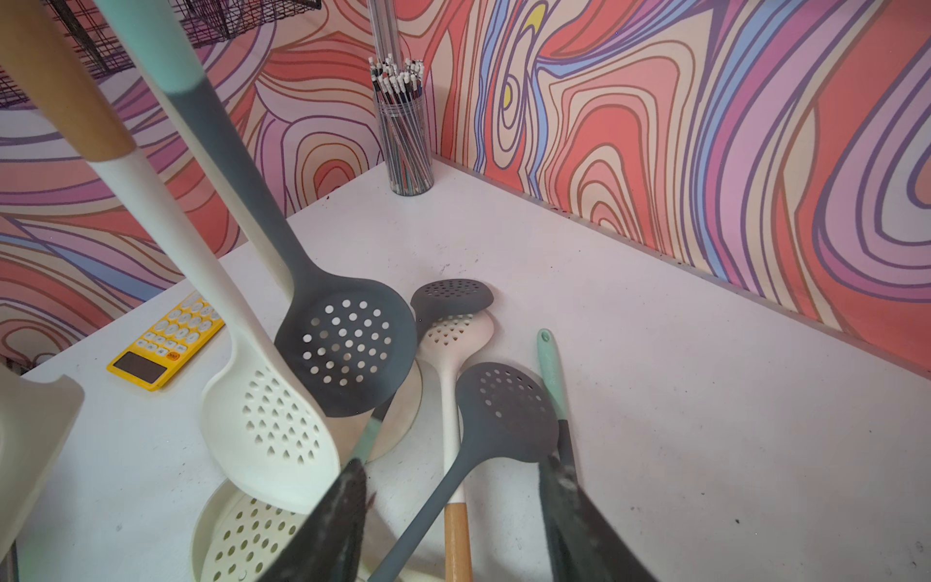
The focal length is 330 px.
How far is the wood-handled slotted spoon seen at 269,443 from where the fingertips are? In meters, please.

0.199 m

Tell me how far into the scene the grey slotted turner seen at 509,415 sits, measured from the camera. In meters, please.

0.289 m

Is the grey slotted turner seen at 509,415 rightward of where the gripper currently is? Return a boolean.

true

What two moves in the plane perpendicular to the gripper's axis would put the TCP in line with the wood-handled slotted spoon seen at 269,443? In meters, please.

0.132 m left and 0.110 m down

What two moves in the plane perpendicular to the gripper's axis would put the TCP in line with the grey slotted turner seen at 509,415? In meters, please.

0.051 m right and 0.134 m down

